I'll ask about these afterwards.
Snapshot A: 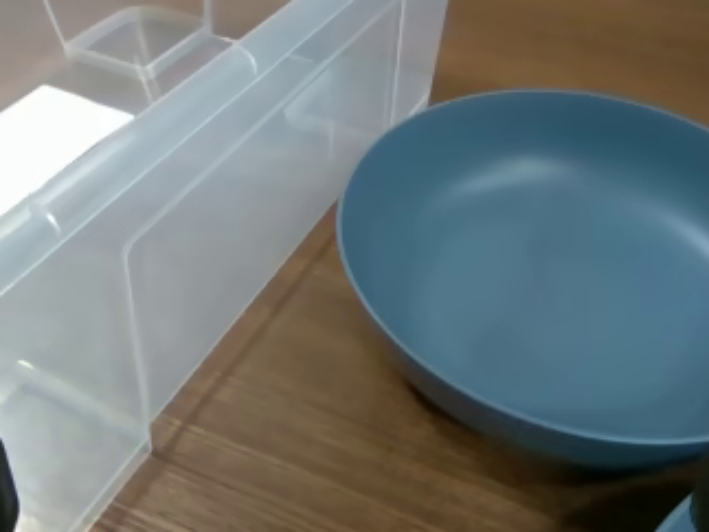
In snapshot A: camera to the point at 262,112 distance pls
241 millimetres
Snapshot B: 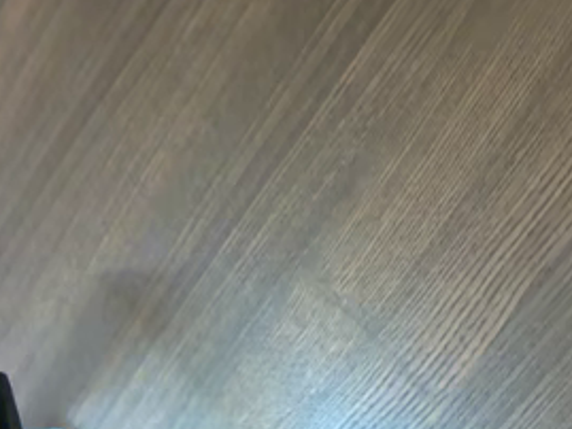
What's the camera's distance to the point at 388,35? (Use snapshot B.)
345 millimetres
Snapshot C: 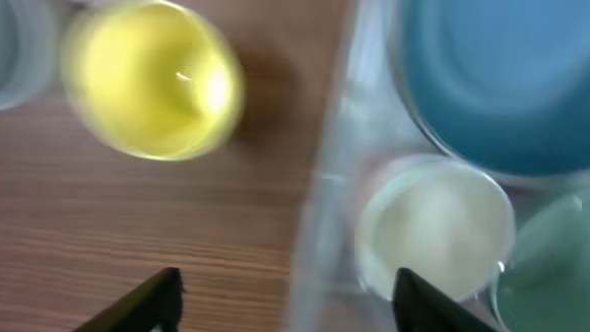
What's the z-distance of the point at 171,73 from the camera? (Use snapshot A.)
453 millimetres
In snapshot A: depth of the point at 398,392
285 millimetres
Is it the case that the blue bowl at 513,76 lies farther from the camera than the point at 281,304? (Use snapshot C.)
no
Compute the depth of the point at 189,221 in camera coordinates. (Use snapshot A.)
236 millimetres
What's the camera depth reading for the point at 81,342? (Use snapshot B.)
451 millimetres
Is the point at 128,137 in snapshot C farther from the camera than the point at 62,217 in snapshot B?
no
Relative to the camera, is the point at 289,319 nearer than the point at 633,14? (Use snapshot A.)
yes
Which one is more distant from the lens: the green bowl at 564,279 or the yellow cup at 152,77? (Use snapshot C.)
the green bowl
